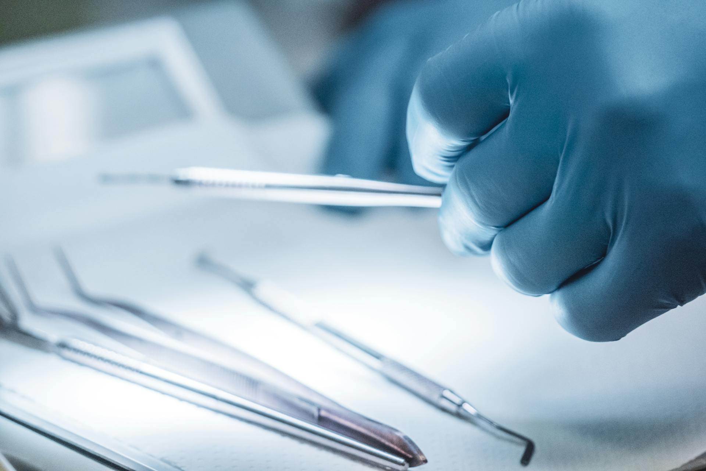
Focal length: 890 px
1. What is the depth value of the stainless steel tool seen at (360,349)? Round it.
About 29 centimeters.
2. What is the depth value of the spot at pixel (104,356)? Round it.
About 28 centimeters.
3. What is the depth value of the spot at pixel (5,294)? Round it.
About 32 centimeters.
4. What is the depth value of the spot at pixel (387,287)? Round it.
About 32 centimeters.
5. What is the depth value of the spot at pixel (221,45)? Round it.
About 43 centimeters.
